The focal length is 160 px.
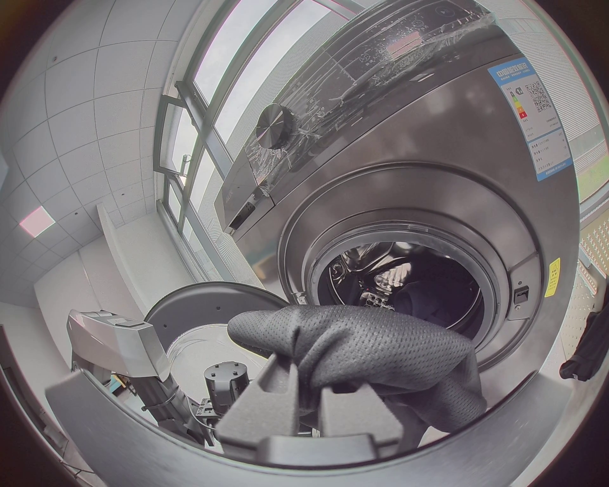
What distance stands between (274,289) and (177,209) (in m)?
3.447

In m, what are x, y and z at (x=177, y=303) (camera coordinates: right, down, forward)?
(-0.252, 0.120, 0.266)

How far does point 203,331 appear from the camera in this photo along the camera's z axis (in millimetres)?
271

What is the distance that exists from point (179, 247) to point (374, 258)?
366.5 centimetres

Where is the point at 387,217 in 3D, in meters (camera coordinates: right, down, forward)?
(0.095, -0.030, 0.177)

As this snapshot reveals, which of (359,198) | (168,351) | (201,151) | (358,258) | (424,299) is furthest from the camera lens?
(201,151)

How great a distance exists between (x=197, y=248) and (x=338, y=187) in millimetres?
3346

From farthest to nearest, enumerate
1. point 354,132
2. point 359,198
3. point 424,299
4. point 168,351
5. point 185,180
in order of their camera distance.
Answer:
1. point 185,180
2. point 424,299
3. point 168,351
4. point 359,198
5. point 354,132

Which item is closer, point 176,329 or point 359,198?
point 359,198

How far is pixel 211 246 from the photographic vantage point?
2.416 meters

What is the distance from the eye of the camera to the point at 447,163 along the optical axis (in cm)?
11.0

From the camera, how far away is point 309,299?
333mm

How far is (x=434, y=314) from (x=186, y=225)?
3.580m

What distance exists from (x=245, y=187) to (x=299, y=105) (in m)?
0.159

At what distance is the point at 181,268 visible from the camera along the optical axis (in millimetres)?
2862

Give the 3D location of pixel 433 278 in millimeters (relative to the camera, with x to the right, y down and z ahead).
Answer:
(394, 106, 419)

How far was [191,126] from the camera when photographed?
4.554 feet

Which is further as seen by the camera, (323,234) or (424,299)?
(424,299)

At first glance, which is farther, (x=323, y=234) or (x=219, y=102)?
(x=219, y=102)

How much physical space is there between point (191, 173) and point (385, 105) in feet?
8.076

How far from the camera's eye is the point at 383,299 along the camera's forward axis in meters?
0.555

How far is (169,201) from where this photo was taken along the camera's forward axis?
9.372 ft

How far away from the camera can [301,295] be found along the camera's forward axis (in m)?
0.352
